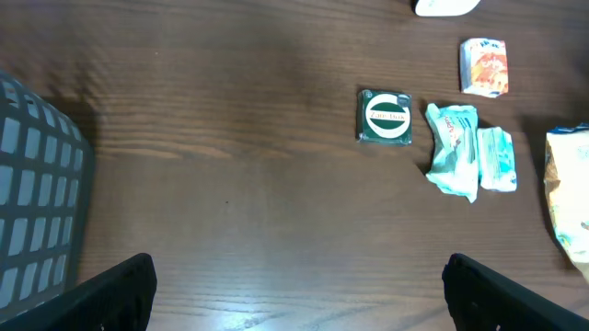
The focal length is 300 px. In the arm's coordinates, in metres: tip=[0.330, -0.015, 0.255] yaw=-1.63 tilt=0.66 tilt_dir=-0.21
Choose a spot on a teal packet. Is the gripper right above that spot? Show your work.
Teal packet: at (453, 120)
Where the gripper would land: (270, 237)
Error right in the picture ≈ 0.221 m
Error up in the picture ≈ 0.142 m
Picture right, in the arm's axes = (cos(yaw), sin(yaw)) = (cos(-1.63), sin(-1.63)) = (-0.059, -0.998)
Picture up, in the arm's axes = (-sin(yaw), cos(yaw)) = (0.998, -0.059)
Move = error right × picture right + error up × picture up = 0.221 × (-0.059, -0.998) + 0.142 × (0.998, -0.059) = (0.129, -0.229) m
New position = tip + move = (0.330, -0.015) + (0.129, -0.229) = (0.459, -0.244) m
Distance to move = √(0.129² + (-0.229)²) = 0.263 m
Lined up (within 0.02 m)? 0.263 ≥ 0.02, so no
